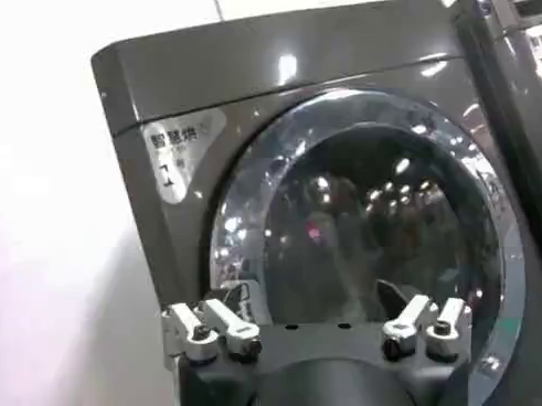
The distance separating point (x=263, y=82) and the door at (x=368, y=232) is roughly 0.305 m.
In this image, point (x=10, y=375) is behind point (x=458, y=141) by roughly 0.433 m.
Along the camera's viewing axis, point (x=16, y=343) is 1.074 m out.
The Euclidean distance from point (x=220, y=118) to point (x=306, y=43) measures 0.203 m.
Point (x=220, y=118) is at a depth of 0.556 m.
